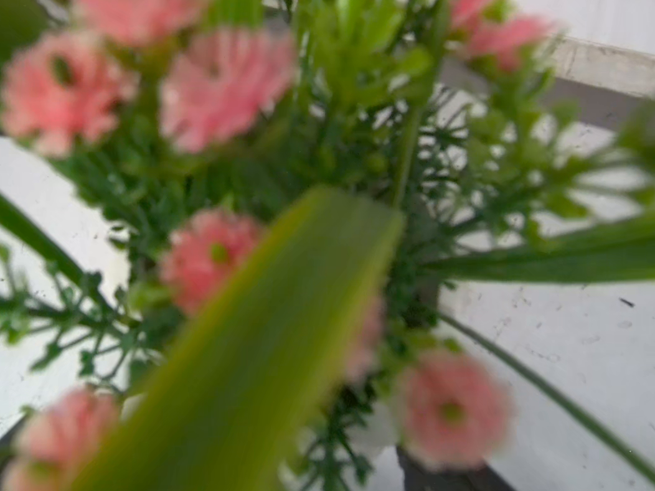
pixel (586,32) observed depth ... 0.169 m.
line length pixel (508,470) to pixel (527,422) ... 0.017 m.
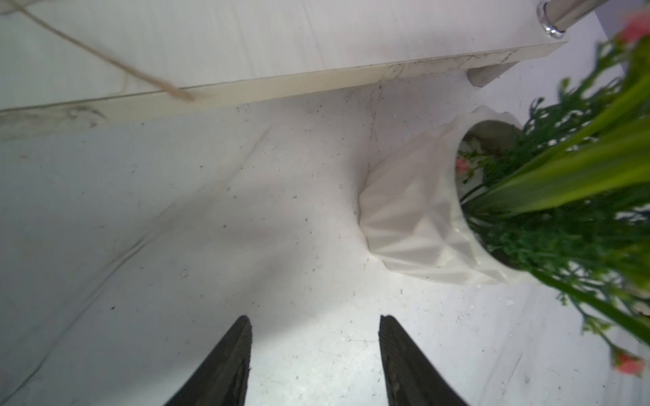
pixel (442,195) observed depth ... 0.103 m.
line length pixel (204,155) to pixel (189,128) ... 0.020 m.
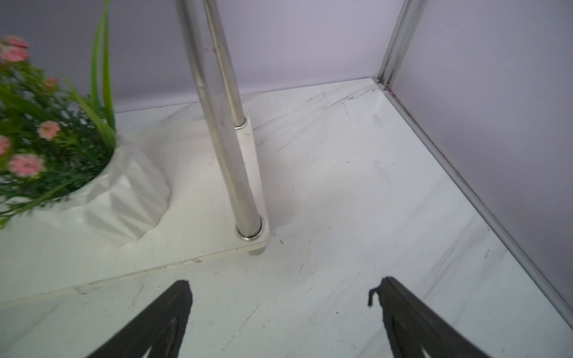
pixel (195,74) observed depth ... 0.098 m.
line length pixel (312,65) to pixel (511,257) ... 0.461 m.
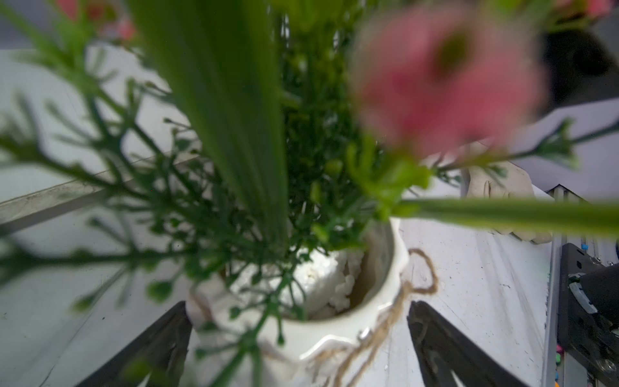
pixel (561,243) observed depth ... 0.360 m.
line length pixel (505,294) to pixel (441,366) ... 0.275 m.
